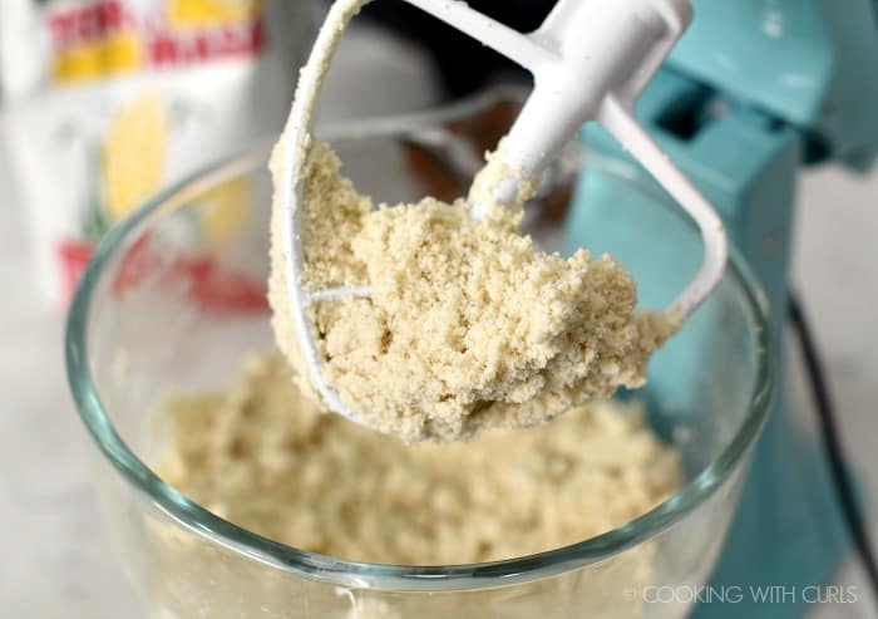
Q: depth of the bowl rim @ (361, 568)
Tell me briefly.
A: In camera coordinates, the bowl rim @ (361, 568) has a depth of 47.7cm.
Q: Give me the longest visible dimension of the bowl rim @ (361, 568). Tell me briefly.
A: Judging from the image, the bowl rim @ (361, 568) is about 20.0cm long.
